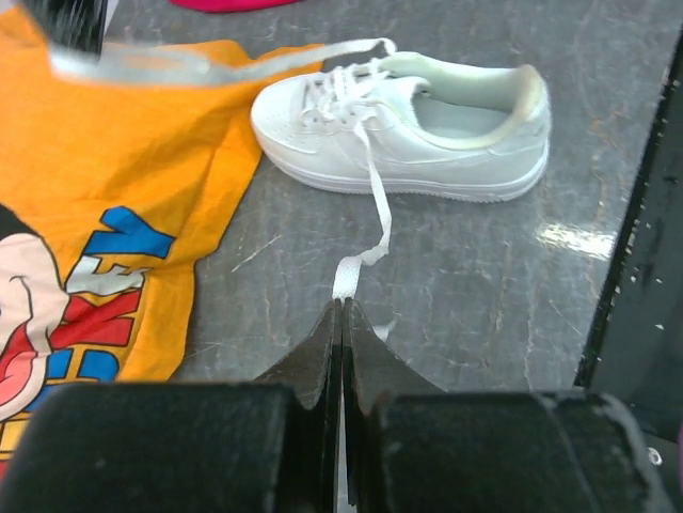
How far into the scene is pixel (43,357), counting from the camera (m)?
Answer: 0.342 metres
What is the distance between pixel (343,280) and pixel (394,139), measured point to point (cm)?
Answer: 18.3 centimetres
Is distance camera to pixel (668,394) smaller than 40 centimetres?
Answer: yes
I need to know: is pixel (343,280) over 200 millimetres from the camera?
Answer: no
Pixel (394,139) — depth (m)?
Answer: 0.304 metres
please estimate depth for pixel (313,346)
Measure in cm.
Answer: 10.2 centimetres
